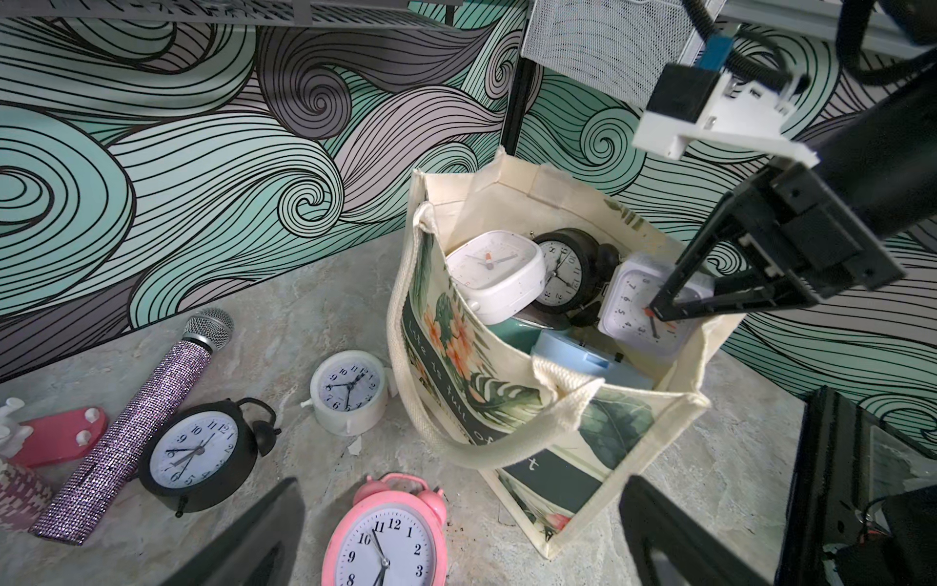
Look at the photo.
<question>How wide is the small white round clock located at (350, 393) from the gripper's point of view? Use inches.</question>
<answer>3.6 in or so.</answer>
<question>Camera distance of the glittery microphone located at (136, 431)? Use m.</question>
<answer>Approximately 0.329 m.</answer>
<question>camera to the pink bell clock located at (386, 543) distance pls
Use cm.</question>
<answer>30.4 cm, roughly.</answer>
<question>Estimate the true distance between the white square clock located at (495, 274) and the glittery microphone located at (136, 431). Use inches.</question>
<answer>Around 15.3 in.</answer>
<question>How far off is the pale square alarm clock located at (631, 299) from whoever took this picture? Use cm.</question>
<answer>About 27.4 cm from the camera.</answer>
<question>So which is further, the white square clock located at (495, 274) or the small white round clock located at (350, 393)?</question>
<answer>That would be the small white round clock.</answer>
